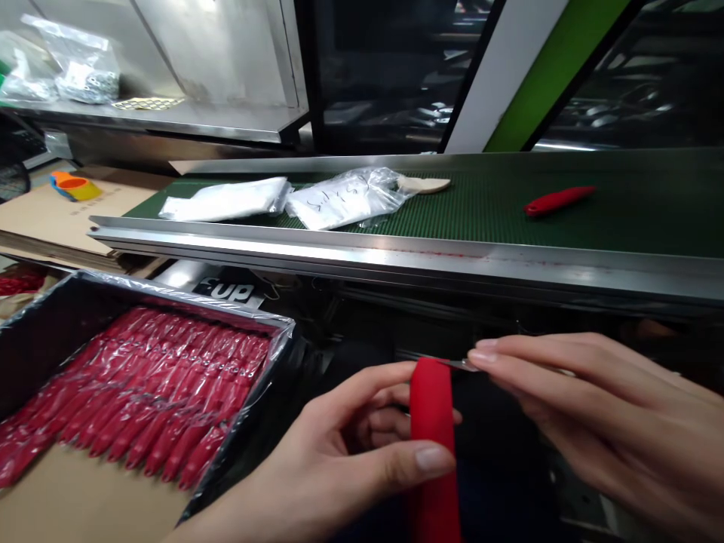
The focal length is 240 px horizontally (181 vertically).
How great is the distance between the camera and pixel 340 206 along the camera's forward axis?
455 millimetres

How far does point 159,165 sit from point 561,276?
1.214 meters

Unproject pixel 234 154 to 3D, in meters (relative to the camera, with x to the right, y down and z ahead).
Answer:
(-0.379, -0.463, 0.689)

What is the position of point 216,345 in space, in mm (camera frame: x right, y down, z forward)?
(-334, 225, 528)

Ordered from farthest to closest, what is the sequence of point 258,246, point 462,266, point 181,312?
1. point 181,312
2. point 258,246
3. point 462,266

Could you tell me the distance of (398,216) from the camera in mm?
440

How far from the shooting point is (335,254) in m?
0.373

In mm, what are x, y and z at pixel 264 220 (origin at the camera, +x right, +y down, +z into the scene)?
(-199, -138, 477)

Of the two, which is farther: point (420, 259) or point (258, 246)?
point (258, 246)

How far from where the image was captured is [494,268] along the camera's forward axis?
336mm

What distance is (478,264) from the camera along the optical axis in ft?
1.123

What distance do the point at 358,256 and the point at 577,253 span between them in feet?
0.952

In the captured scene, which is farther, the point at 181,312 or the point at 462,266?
the point at 181,312

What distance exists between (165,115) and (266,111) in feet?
0.925

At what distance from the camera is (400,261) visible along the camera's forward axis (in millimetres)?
353

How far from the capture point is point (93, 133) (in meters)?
0.724

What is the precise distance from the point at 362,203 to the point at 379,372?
1.303ft

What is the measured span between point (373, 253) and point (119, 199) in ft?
3.047

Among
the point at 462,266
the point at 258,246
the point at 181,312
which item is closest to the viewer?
the point at 462,266

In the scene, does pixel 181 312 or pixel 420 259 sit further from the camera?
pixel 181 312

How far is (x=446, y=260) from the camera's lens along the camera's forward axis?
35.2cm

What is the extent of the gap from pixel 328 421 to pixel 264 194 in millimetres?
487

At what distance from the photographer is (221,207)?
461 millimetres
